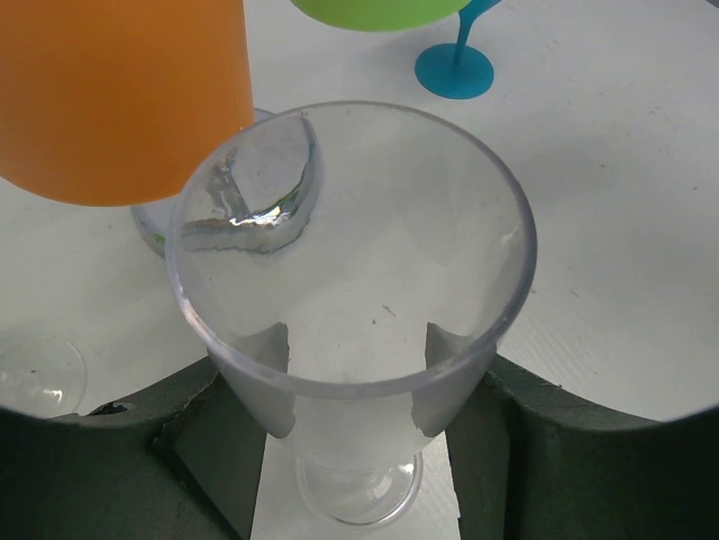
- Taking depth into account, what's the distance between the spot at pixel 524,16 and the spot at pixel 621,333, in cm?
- 34.5cm
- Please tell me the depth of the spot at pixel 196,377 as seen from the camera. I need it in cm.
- 9.2cm
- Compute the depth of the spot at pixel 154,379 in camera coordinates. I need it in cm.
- 27.9cm
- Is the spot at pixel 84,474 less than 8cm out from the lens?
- Yes
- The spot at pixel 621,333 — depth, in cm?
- 30.0cm
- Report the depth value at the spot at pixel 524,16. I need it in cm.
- 45.3cm
